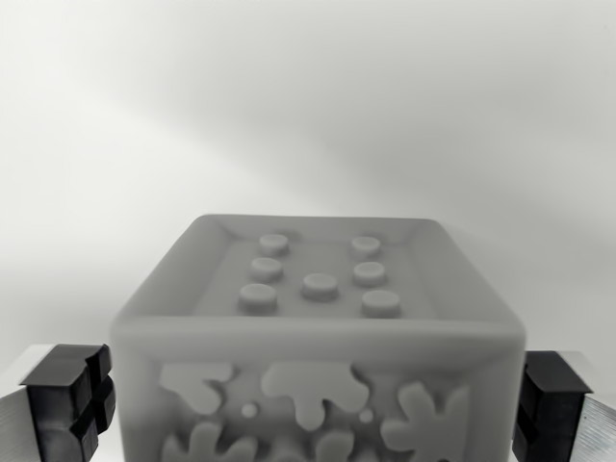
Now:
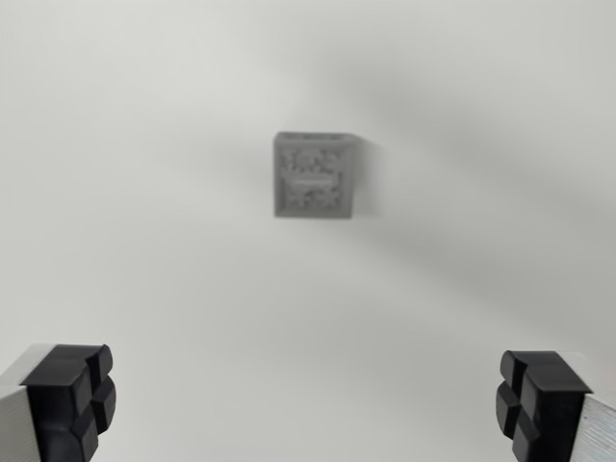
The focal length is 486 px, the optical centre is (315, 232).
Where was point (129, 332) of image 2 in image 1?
out of view
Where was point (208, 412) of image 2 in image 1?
out of view
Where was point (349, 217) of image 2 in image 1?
out of view
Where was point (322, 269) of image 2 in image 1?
out of view
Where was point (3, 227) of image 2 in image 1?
out of view
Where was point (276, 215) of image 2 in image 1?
out of view
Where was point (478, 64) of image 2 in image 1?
out of view
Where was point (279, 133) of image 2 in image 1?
[204, 219]
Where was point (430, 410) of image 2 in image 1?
out of view
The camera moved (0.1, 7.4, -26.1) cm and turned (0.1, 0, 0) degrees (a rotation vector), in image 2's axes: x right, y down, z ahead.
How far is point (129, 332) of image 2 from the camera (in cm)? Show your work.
Match in image 1: out of view, so can't triangulate
Depth by eye: about 42.6 cm
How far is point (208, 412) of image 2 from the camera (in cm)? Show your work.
Match in image 1: out of view, so can't triangulate
Depth by eye: about 44.7 cm
